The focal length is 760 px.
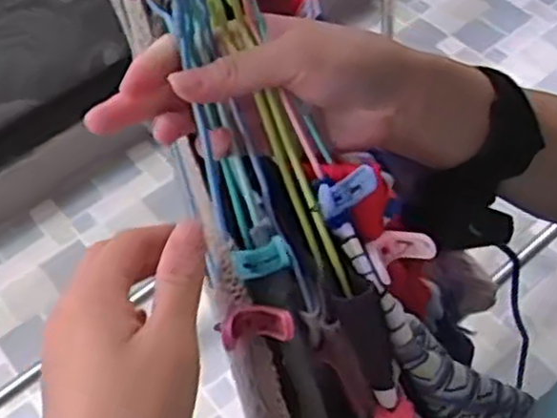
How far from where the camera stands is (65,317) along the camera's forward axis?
0.960 ft

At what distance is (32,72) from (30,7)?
153mm

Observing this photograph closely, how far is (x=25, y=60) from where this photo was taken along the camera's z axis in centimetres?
169.5

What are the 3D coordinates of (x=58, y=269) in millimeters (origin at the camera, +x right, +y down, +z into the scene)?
(-498, 137, 1719)

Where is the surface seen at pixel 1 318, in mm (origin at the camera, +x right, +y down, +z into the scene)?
(-612, 241, 1679)

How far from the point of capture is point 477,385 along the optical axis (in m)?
0.39

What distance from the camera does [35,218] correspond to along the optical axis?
1833 millimetres

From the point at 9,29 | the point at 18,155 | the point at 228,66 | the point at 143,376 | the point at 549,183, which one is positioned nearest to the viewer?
the point at 143,376

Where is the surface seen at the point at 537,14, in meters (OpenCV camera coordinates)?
(0.718, -0.538, 2.109)

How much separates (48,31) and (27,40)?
0.05 meters

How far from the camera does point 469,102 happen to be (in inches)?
15.23

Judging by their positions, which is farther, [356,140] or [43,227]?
[43,227]

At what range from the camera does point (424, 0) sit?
7.042 feet

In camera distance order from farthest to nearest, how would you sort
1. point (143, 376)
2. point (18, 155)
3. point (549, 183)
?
point (18, 155)
point (549, 183)
point (143, 376)

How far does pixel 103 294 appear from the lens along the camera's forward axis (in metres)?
0.30

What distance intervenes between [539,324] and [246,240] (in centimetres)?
135.2

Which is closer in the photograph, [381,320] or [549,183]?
[381,320]

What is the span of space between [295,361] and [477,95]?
164 millimetres

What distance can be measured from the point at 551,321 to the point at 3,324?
1173 millimetres

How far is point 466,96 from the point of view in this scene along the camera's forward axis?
0.39 meters

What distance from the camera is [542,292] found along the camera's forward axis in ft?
5.13

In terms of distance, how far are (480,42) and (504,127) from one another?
176.0 centimetres

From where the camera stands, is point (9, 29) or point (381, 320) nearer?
point (381, 320)
